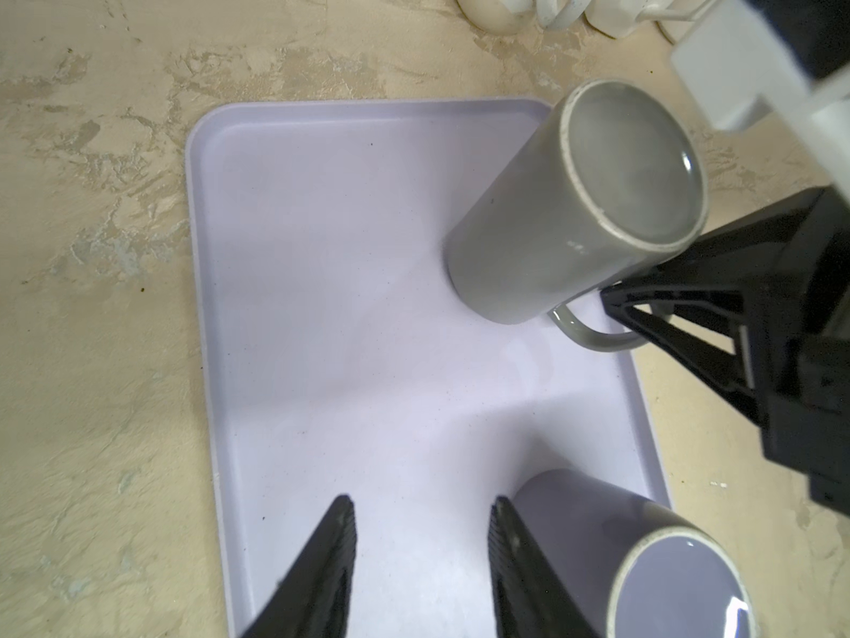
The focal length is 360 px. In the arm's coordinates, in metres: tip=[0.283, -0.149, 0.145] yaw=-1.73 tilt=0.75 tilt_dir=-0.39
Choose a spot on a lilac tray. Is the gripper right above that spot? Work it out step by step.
Lilac tray: pixel (398, 402)
Where the gripper would land: (378, 461)
Offset right in the image ≈ 0.012 m
Offset up in the image ≈ 0.032 m
Image right, in the arm's axes = (cos(yaw), sin(yaw)) = (cos(-1.73), sin(-1.73)) = (-0.159, -0.987)
Image up, in the arm's axes = (-sin(yaw), cos(yaw)) = (0.987, -0.159)
Move = offset right · image right + offset up · image up = 0.012 · (-0.159, -0.987) + 0.032 · (0.987, -0.159) = (0.030, -0.017) m
New position = tip + move = (0.283, -0.149) + (0.030, -0.017) = (0.313, -0.166) m
Length of the move = √(0.030² + (-0.017)²) = 0.034 m
Lined up (within 0.02 m)? 0.034 ≥ 0.02, so no
